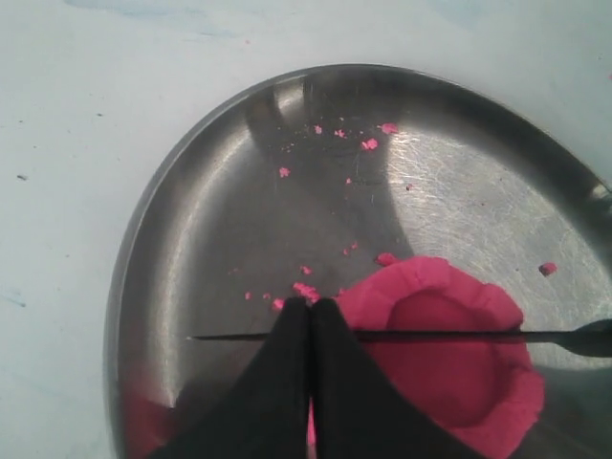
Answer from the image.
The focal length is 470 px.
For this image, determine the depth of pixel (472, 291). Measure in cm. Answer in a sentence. The range from the camera to pixel (472, 291) is 15.6 cm.
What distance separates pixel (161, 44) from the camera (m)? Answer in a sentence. The camera sees pixel (161, 44) at a depth of 0.225 m.
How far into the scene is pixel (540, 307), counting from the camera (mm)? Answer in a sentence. Looking through the camera, pixel (540, 307) is about 217 mm away.
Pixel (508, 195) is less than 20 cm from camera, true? No.
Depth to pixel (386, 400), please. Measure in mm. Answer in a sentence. From where the picture was taken, pixel (386, 400) is about 74 mm away.
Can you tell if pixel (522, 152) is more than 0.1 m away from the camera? Yes.
